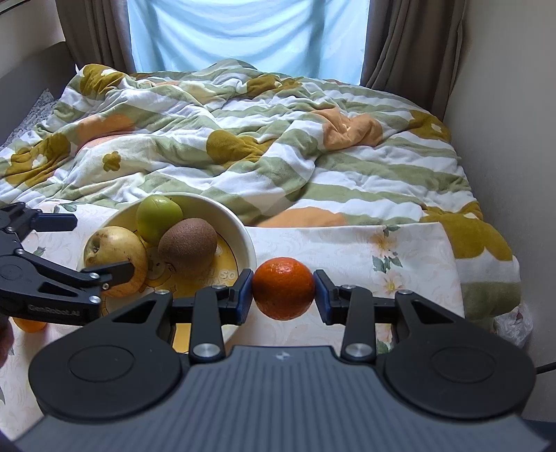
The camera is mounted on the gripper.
Of the two, the bowl @ (243,229) and the mandarin @ (283,293), which one is farther back?
bowl
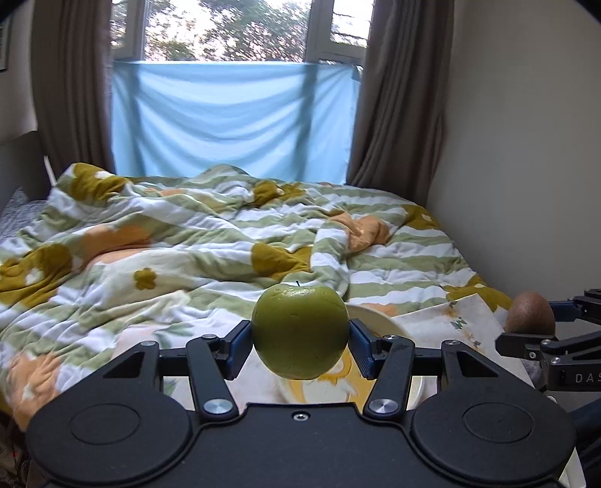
Of the two, the green apple @ (299,332) and the cream bowl @ (379,319), which one is farther back?
cream bowl
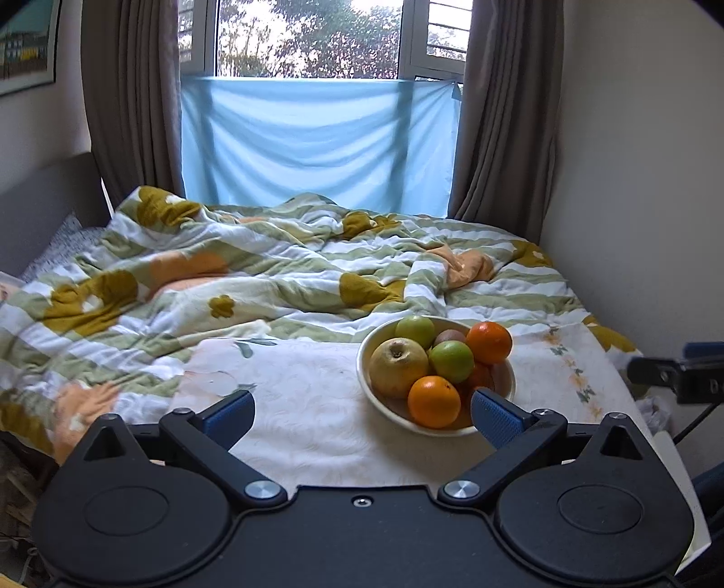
Of the two, the quilt @ (271,272) and the bowl @ (384,408), which one is farther back?
quilt
